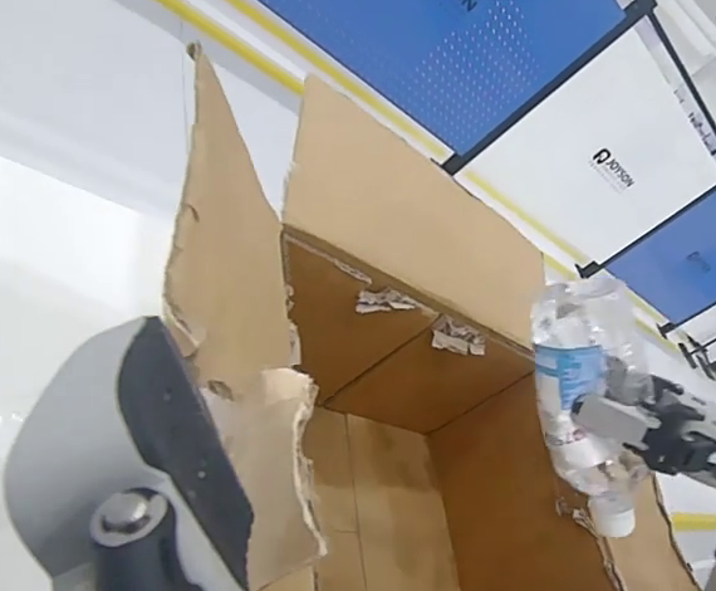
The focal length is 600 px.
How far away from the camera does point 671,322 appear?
14.269 ft

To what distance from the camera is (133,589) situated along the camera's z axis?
7.5 cm

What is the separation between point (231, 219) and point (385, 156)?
0.762ft

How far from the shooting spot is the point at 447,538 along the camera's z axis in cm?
54.9

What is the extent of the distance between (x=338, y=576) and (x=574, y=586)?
18.6cm

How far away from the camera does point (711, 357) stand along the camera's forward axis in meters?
4.87

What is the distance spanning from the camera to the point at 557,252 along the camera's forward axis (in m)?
3.58

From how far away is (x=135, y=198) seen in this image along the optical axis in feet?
4.86

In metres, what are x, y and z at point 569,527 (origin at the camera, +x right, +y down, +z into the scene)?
(0.172, 0.190, 0.460)

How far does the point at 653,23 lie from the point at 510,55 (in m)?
0.61

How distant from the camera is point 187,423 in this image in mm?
107

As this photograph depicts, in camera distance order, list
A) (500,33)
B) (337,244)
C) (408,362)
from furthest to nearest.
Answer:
(500,33) > (408,362) > (337,244)

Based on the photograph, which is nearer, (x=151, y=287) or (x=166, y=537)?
(x=166, y=537)

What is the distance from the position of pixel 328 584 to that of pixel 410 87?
237.5cm

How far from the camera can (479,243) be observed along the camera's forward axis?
0.51 m

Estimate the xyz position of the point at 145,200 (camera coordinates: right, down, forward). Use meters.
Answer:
(-0.487, -0.218, 1.499)

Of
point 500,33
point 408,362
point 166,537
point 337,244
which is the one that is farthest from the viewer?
point 500,33

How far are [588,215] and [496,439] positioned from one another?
122.64 inches

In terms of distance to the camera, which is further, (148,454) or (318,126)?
(318,126)

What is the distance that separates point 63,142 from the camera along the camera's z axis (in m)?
1.43

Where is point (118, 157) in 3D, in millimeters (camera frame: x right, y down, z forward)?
(-551, -319, 1519)

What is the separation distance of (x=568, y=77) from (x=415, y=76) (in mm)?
677

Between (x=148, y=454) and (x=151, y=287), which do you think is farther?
(x=151, y=287)
